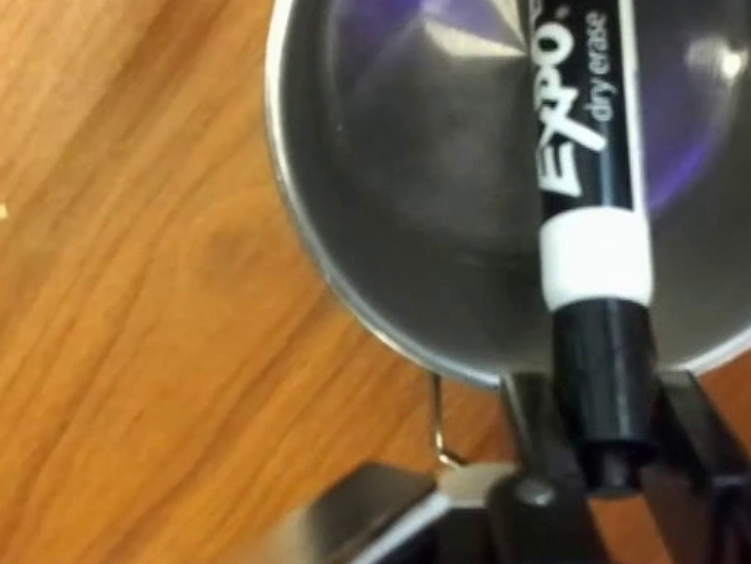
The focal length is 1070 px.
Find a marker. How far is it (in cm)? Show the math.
Pixel: (581, 88)
Edge pixels: (534, 155), (641, 149)
Size in the image = √((641 - 534)² + (155 - 149)²) = 107 px
Actual size ≈ 1.7 cm
Depth = focal length · actual size / size in the image = 1070 · 1.7 / 107 = 17.0 cm
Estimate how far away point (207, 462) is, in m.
0.250
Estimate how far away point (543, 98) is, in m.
0.176
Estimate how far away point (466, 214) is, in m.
0.218
